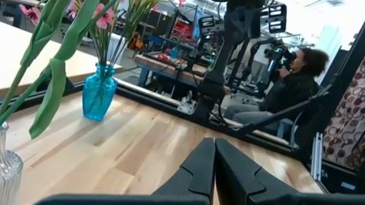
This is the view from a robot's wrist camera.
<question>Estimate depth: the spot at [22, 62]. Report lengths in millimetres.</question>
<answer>Roughly 202 millimetres from the viewpoint.</answer>
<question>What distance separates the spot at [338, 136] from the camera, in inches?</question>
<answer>115.1 inches from the camera.</answer>
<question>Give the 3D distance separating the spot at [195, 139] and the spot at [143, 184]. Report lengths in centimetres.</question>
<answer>They're about 27.1 centimetres apart.</answer>
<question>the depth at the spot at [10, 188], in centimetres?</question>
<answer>It's roughly 21.3 centimetres from the lens.</answer>
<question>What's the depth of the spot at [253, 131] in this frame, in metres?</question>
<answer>It's roughly 0.787 metres from the lens.</answer>
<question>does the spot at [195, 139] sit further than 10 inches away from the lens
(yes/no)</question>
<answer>yes</answer>
